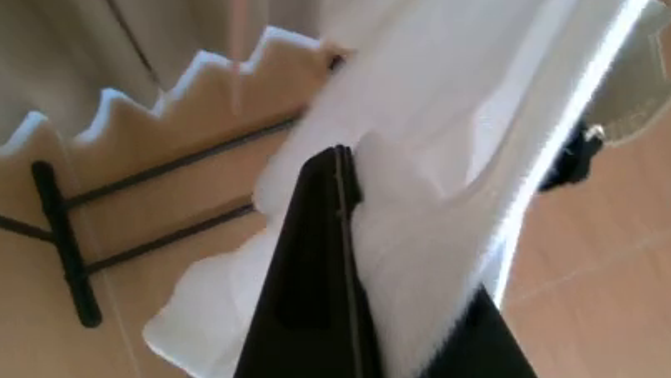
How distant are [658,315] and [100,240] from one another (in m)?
1.34

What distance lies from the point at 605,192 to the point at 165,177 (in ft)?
3.57

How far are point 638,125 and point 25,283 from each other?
1.38 meters

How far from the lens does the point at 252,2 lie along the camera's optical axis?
3.743 feet

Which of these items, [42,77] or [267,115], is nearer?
[42,77]

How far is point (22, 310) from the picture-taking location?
1.19 m

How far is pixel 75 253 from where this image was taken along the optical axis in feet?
3.97

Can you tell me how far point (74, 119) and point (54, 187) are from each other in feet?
0.55

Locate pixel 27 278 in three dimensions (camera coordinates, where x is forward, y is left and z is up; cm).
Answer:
(120.6, 69.8, -20.3)

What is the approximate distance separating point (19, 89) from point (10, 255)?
1.453ft

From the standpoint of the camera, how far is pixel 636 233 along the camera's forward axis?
138.3cm

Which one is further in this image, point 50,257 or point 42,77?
point 50,257

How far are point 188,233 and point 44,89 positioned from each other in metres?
0.43

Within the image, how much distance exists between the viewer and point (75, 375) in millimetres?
1166

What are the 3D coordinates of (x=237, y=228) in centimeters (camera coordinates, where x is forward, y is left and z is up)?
(127.4, 23.1, -9.3)

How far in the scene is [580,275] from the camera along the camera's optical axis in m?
1.34

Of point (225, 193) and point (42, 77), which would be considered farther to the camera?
point (225, 193)

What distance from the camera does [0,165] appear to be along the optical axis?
1.25 meters

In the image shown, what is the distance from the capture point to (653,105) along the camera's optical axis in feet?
3.77

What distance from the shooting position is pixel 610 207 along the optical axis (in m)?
1.39

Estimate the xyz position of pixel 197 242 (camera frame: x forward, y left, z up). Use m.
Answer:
(1.260, 0.322, -0.123)
